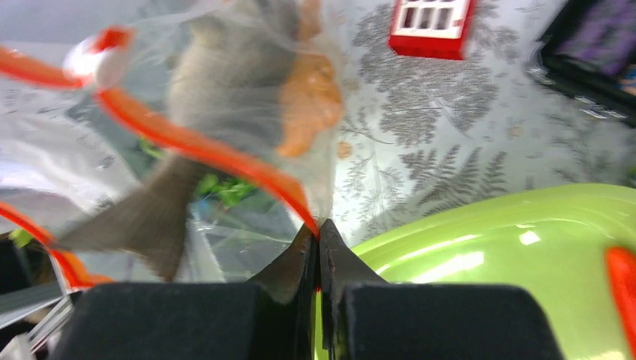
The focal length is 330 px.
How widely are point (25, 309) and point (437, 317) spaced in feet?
7.021

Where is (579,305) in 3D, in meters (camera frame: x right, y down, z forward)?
(0.206, 0.097, 0.255)

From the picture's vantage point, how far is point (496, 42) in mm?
272

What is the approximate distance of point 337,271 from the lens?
8.3 cm

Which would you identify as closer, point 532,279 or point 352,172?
point 532,279

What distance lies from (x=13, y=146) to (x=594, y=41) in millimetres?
539

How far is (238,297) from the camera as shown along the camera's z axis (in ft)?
0.108

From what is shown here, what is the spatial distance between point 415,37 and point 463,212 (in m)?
0.152

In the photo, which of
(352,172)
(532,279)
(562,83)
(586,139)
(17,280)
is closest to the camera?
(562,83)

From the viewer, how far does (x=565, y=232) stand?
0.841 feet

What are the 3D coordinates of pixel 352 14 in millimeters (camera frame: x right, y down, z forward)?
(32, -175, 334)

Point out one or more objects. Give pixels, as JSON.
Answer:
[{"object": "silver fish", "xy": [217, 91]}]

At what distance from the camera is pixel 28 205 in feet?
1.640

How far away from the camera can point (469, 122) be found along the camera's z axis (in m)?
0.286

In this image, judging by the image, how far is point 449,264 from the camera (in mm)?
299

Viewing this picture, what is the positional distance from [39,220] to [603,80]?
717mm

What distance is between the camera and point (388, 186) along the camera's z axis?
326 millimetres

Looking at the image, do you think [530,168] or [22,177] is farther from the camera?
[22,177]
